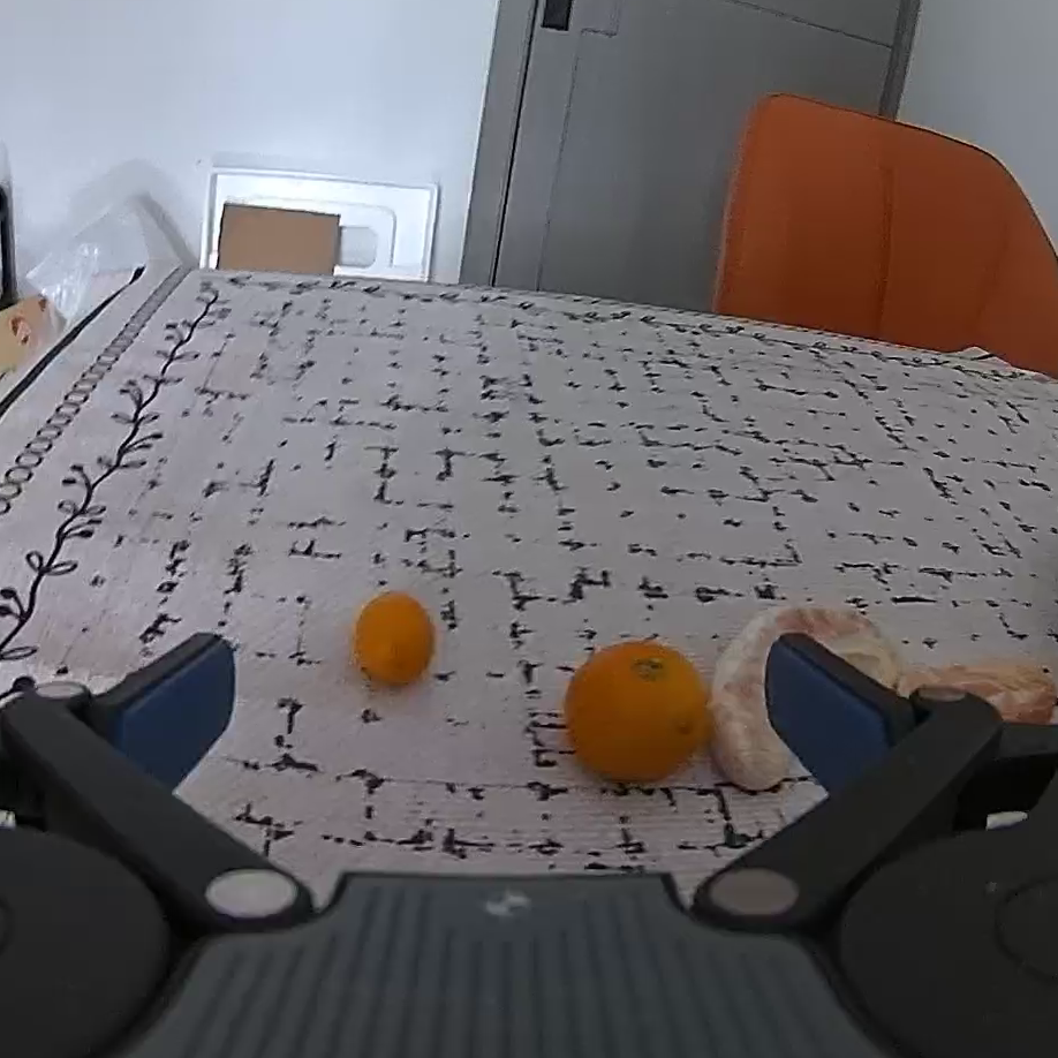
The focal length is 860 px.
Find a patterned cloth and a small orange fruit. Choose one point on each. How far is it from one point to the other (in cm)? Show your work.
Patterned cloth: at (240, 456), depth ≈ 32.7 cm
Small orange fruit: at (637, 712), depth ≈ 20.5 cm
Offset across the image ≈ 15.1 cm
Depth offset = 32.7 - 20.5 = 12.2 cm
Total distance = sqrt(offset across the image^2 + depth offset^2) = sqrt(15.1^2 + 12.2^2) = 19.4 cm
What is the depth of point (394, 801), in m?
0.199
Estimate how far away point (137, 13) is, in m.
1.455
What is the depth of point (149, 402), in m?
0.353
